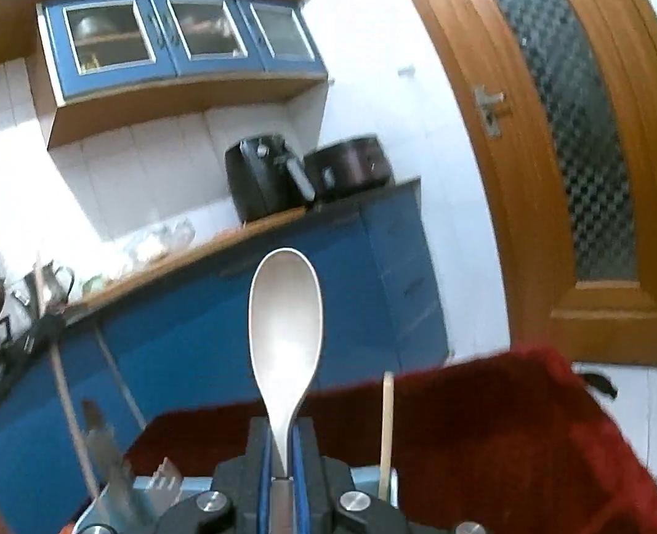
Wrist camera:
I want to know how far the surface at (x=26, y=530) is from the camera. Roughly is fine. Reply in plain English. Answer: Roughly 41 cm from the viewpoint.
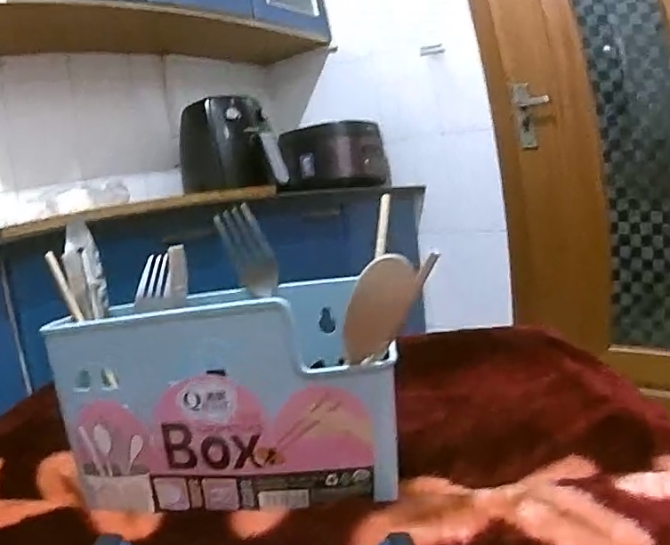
I want to know how far the surface at (x=298, y=35) is from the camera. Roughly is fine. Reply in plain English. Answer: Roughly 160 cm from the viewpoint.
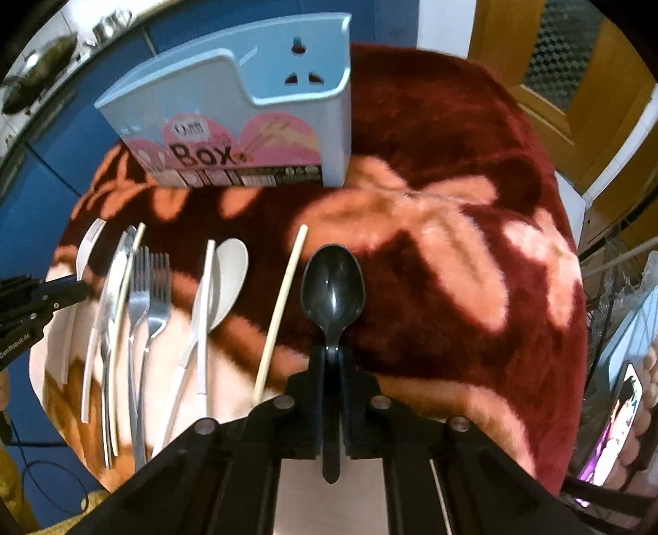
I want to know how far the surface at (x=389, y=296) is from the camera. Roughly is fine. Reply in plain English. Answer: Roughly 13 cm from the viewpoint.
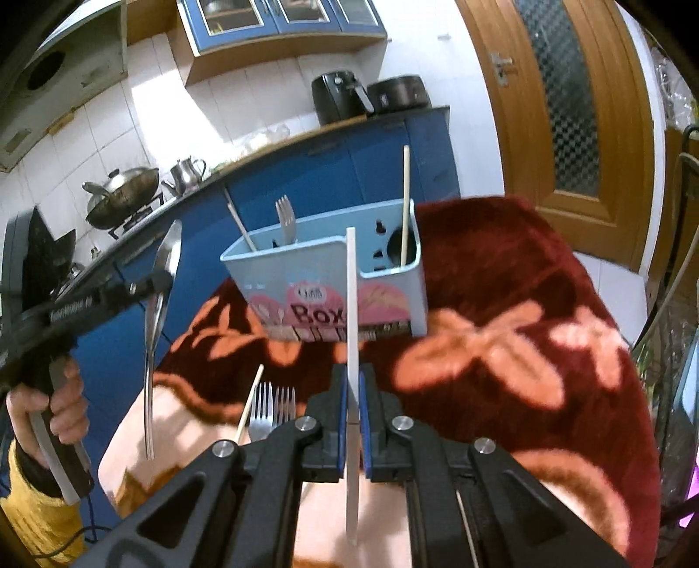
I want to know how far the surface at (x=337, y=187) is from the camera. Roughly is fine. Reply in plain English. Answer: Roughly 90 cm from the viewpoint.
